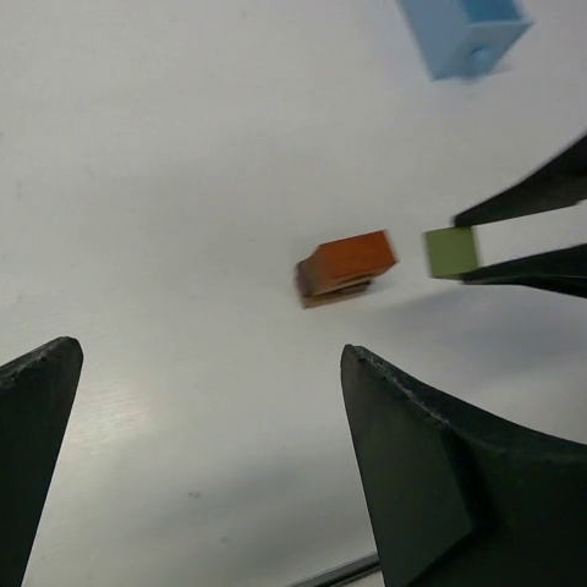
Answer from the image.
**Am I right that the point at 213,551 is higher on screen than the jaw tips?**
no

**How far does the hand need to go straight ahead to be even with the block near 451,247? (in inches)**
approx. 4.7 inches

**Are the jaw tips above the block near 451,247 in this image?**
no

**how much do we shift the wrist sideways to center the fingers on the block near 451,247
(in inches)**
right: 5.4 inches

